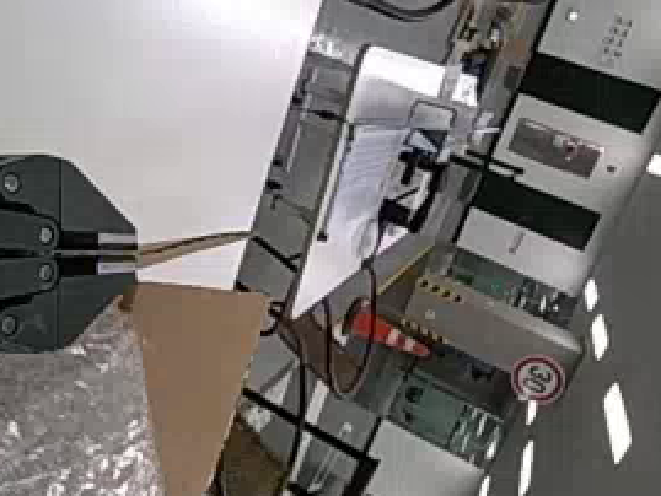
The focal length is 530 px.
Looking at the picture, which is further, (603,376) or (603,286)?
(603,286)

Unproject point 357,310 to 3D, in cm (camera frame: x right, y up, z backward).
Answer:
(26.3, -60.4, -510.2)

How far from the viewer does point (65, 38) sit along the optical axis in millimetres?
287

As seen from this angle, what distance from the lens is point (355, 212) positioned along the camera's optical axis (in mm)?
1245

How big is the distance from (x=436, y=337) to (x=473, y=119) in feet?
24.341

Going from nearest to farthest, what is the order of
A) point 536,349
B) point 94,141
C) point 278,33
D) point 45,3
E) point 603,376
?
1. point 45,3
2. point 94,141
3. point 278,33
4. point 603,376
5. point 536,349

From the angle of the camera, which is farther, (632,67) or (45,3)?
(632,67)

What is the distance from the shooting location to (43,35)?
27.6 centimetres

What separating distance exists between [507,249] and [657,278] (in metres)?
3.841

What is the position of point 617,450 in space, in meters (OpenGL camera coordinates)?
(2.566, -1.814, -4.605)

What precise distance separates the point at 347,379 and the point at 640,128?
8.527 metres

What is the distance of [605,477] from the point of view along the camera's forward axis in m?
4.656

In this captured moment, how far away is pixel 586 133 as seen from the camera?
29.166 ft

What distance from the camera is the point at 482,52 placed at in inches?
194.84

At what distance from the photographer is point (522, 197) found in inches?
367.39

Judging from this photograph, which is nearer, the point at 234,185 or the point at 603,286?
the point at 234,185

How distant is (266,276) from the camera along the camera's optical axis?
286.5 cm

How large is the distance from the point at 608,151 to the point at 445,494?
6.910m

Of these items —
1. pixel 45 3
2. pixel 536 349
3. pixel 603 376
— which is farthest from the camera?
pixel 536 349

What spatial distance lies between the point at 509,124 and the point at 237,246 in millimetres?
9553

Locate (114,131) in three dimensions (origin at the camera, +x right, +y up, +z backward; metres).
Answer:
(-0.137, 0.074, -0.343)

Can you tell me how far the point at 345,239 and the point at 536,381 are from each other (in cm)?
402.3

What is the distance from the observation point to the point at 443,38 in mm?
4404
